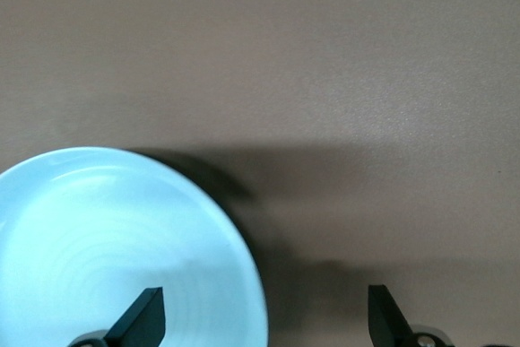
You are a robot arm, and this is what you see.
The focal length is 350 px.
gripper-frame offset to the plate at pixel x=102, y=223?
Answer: 3.7 inches left; 0.9 inches up; 1.4 inches forward
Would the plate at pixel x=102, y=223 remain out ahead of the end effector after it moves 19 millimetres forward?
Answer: yes
